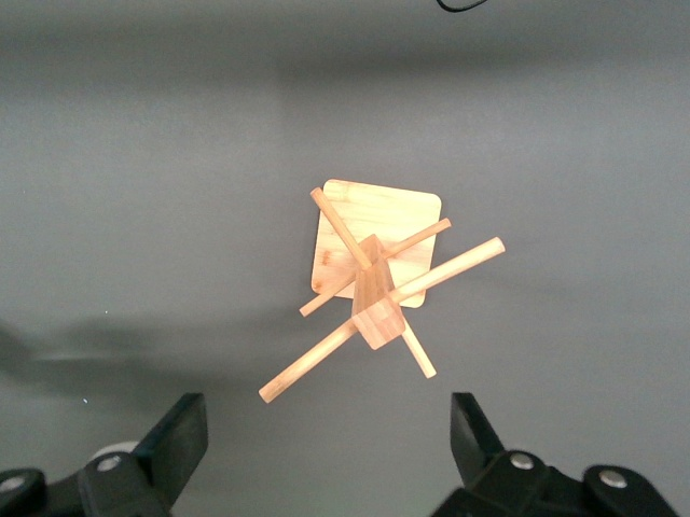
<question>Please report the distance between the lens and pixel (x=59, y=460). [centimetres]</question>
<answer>66.9 centimetres</answer>
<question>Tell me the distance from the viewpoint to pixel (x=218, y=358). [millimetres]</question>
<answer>629 millimetres</answer>
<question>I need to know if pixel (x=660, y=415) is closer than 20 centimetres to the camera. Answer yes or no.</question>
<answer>no</answer>
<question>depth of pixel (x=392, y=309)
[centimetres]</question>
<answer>25.0 centimetres</answer>
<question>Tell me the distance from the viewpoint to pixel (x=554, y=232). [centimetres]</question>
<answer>57.9 centimetres</answer>
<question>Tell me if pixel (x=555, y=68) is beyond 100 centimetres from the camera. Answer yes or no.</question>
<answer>no</answer>
